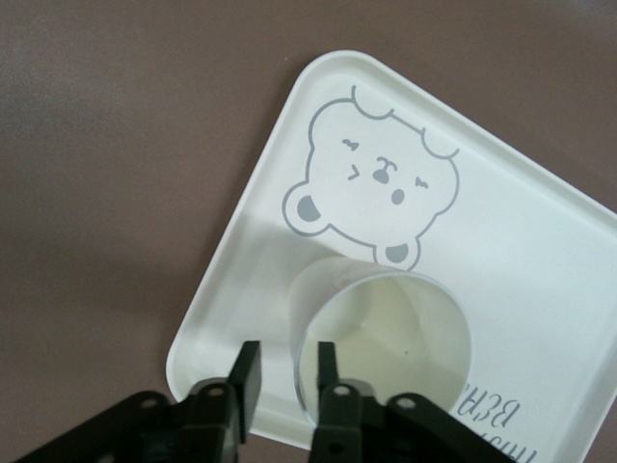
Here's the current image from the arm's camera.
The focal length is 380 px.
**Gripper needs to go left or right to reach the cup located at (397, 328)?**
Right.

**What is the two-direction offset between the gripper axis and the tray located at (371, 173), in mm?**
45 millimetres right and 94 millimetres up.

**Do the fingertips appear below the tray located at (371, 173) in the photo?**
Yes.

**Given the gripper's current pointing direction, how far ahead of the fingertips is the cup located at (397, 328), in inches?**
1.5 inches.

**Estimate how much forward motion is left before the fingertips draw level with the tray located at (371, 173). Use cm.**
6.3 centimetres.

